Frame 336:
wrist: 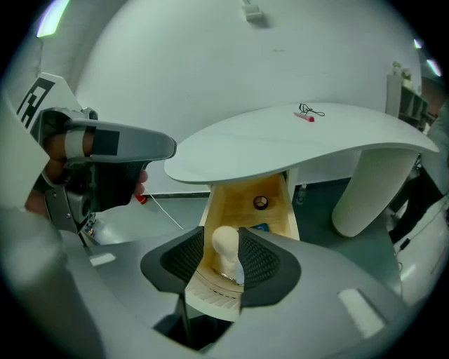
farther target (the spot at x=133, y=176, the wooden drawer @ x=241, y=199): The wooden drawer @ x=241, y=199.
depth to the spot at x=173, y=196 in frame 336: 125.3 centimetres.
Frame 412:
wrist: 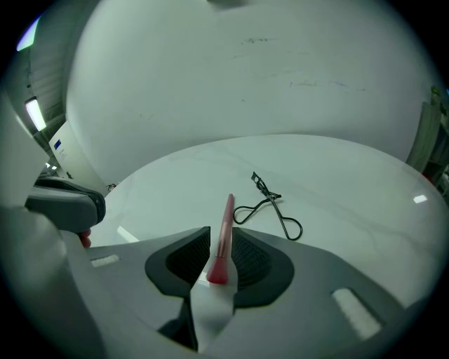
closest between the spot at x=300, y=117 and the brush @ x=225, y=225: The brush @ x=225, y=225.
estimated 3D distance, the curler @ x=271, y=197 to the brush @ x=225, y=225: 6.8 centimetres.
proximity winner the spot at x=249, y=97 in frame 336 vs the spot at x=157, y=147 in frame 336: The spot at x=157, y=147 in frame 336.
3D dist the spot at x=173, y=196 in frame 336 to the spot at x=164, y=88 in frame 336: 113.9 centimetres.
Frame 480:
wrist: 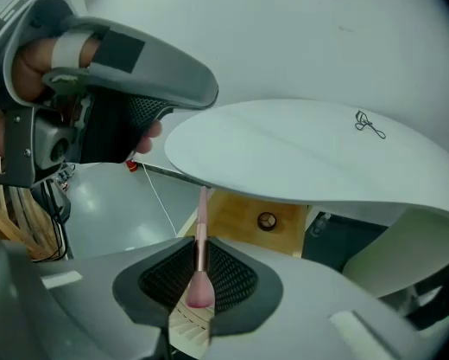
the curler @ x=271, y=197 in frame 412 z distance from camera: 13.2 centimetres.
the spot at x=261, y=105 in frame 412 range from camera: 28.6 centimetres.
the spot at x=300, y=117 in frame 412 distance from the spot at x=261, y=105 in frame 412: 13.1 centimetres.
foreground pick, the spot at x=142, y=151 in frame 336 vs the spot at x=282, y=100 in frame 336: The spot at x=142, y=151 in frame 336.
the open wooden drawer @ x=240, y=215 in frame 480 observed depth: 36.7 centimetres.
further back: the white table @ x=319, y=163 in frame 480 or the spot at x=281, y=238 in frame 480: The spot at x=281, y=238 in frame 480.
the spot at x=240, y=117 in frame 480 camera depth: 34.9 centimetres.
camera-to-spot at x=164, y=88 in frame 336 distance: 52.3 centimetres.
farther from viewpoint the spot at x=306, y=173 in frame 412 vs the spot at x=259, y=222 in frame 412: The spot at x=306, y=173 in frame 412.
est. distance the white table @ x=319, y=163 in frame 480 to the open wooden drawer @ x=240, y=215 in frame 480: 25.3 centimetres.
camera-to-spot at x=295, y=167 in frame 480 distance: 16.2 centimetres.
